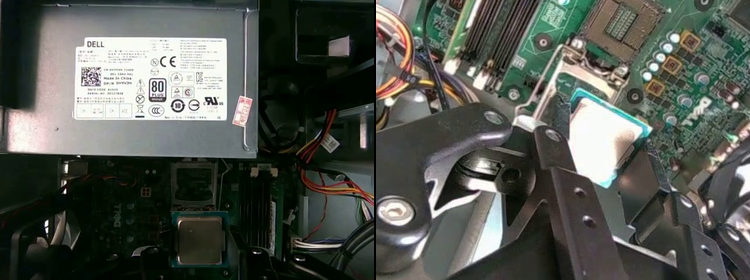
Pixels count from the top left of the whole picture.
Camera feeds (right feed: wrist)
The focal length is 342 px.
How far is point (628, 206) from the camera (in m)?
0.140
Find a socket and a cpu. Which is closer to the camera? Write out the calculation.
Socket: at (621, 20), depth ≈ 22.0 cm
Cpu: at (603, 146), depth ≈ 15.1 cm
Comparison: 15.1 < 22.0
Answer: cpu
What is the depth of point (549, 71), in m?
0.239
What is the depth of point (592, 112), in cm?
14.3
